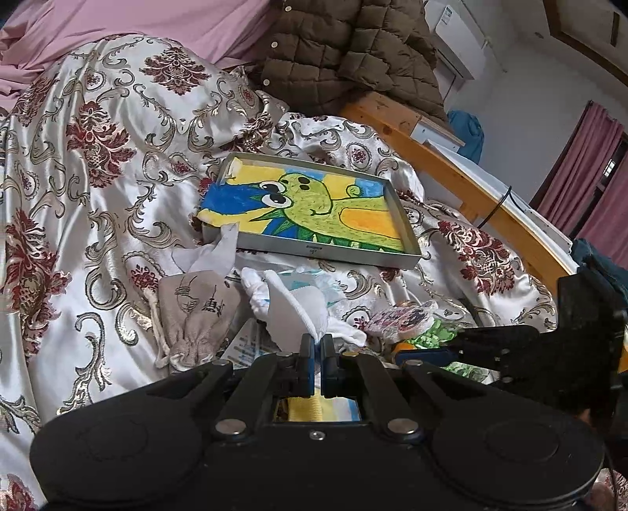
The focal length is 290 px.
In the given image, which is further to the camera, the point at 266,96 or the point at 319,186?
the point at 266,96

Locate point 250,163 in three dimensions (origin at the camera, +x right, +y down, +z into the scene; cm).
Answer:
(-13.2, -21.2, 54.0)

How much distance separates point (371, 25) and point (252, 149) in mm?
481

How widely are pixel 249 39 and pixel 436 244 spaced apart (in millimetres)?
942

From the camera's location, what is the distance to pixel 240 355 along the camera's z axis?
25.0cm

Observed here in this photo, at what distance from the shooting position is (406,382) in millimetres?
79

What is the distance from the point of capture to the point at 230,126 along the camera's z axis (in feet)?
1.763

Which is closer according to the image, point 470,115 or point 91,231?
point 91,231

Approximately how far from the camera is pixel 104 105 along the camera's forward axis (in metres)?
0.343

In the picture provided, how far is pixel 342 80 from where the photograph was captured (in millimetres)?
676

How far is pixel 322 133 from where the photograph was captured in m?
0.656

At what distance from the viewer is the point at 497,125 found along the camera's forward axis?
2.168 metres

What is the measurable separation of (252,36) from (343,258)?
3.044 feet

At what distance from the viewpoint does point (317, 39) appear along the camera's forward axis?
0.635 meters

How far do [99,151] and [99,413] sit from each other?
47.4cm

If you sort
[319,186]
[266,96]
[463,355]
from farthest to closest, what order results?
[266,96], [319,186], [463,355]

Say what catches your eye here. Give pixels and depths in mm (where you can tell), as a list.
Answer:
- brown padded jacket [345, 51]: 661 mm
- patterned bedspread [98, 177]: 332 mm
- dinosaur towel [314, 204]: 510 mm
- white cloth [294, 310]
- grey drawstring pouch [196, 314]: 236 mm
- metal tray [337, 251]: 411 mm

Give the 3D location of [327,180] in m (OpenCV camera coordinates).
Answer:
(0.021, -0.181, 0.565)
